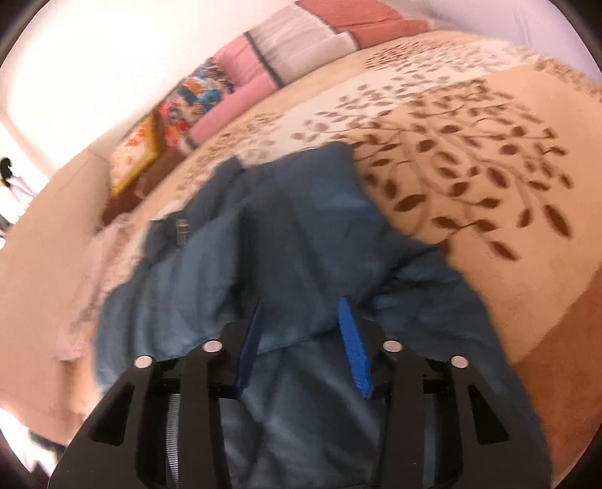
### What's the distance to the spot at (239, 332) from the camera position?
Maybe 8.7 centimeters.

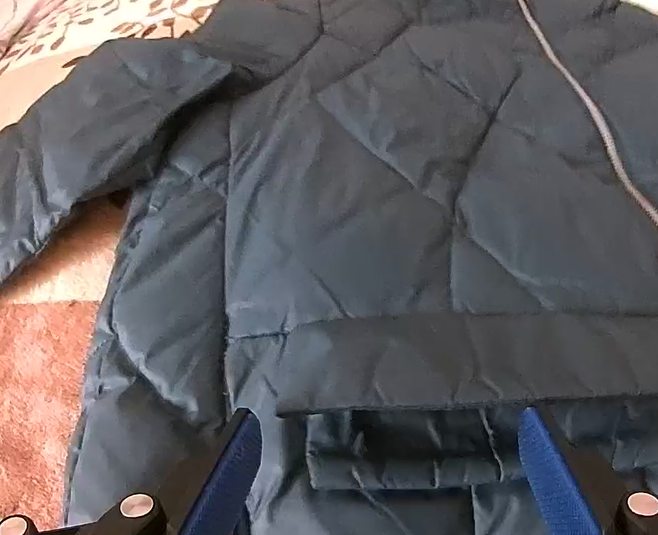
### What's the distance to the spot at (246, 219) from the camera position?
Maybe 19.2 centimeters.

